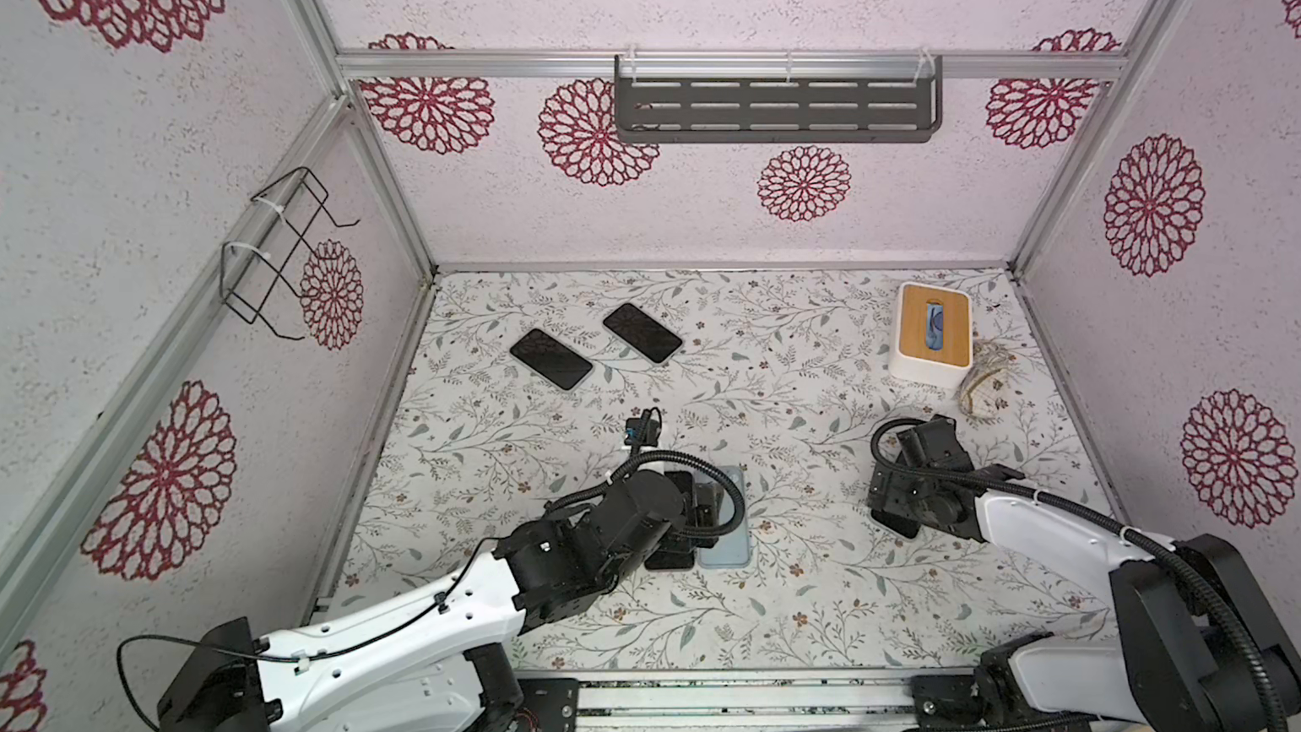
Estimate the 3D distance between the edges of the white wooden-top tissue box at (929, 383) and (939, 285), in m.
0.192
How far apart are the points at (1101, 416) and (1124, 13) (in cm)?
62.9
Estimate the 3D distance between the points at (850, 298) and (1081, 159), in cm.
44.6
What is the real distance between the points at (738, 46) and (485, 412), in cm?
69.9
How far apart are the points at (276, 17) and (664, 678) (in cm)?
101.1
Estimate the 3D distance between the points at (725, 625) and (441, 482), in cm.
47.1
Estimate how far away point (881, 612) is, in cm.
83.7
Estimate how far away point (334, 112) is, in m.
0.926
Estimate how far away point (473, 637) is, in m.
0.514
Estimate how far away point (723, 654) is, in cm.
80.1
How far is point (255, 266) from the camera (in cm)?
75.4
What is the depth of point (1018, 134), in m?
1.071
